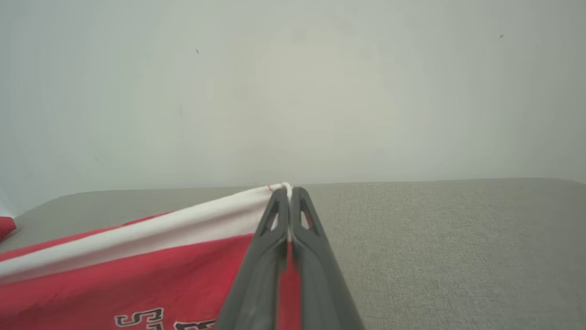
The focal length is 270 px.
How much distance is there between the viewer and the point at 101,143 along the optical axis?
0.743 meters

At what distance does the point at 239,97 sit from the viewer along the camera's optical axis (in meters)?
0.613

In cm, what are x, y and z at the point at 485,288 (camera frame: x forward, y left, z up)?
(21.5, -17.0, -10.9)

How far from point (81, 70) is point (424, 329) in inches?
34.82

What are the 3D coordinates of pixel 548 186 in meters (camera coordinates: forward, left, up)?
(0.376, -0.387, -0.032)

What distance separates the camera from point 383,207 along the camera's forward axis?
357 mm

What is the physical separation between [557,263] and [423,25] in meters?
0.435

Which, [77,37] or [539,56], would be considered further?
[77,37]

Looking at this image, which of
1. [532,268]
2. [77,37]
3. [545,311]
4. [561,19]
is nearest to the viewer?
[545,311]

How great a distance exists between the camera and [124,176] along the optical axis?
0.760 meters

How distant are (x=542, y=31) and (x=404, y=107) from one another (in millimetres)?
254

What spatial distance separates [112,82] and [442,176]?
81.5 cm

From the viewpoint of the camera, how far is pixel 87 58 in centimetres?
67.1

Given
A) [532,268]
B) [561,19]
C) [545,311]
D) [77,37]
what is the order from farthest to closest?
[77,37] → [561,19] → [532,268] → [545,311]

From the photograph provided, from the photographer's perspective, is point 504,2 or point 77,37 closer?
point 504,2

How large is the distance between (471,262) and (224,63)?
1.878 ft

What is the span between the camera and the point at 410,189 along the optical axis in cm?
39.9

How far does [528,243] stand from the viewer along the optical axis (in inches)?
10.18

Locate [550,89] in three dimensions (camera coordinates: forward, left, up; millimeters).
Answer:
(470, -475, 141)

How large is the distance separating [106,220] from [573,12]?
2.787 feet

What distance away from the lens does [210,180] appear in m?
0.698

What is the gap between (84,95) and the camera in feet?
2.320
